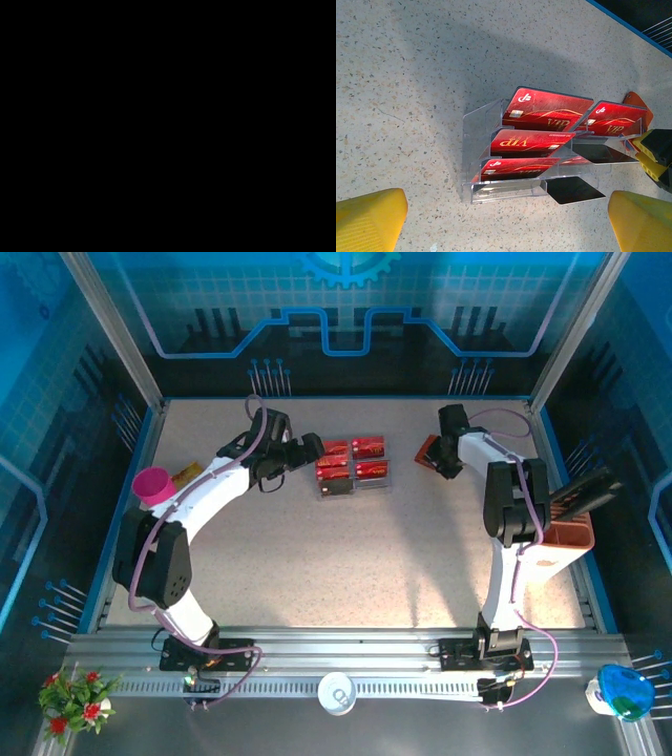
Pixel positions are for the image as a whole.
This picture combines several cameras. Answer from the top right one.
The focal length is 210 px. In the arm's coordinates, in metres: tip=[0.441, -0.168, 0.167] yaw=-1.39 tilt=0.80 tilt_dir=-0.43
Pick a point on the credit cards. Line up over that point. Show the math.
Credit cards: at (549, 111)
Spot straight below the gripper: (435, 175)
Error right in the picture ≈ 0.074 m
Error up in the picture ≈ 0.061 m
Picture right, in the arm's axes = (cos(yaw), sin(yaw)) = (cos(-1.39), sin(-1.39)) = (0.180, -0.984)
Picture up, in the arm's axes = (-sin(yaw), cos(yaw)) = (0.984, 0.180)
Move = error right × picture right + error up × picture up = 0.074 × (0.180, -0.984) + 0.061 × (0.984, 0.180) = (0.073, -0.062) m
Target = tip + move = (0.441, -0.168) + (0.073, -0.062) = (0.514, -0.230) m
Length of the move = √(0.073² + (-0.062)²) = 0.096 m
Lined up before moving (within 0.02 m)? 0.096 ≥ 0.02, so no
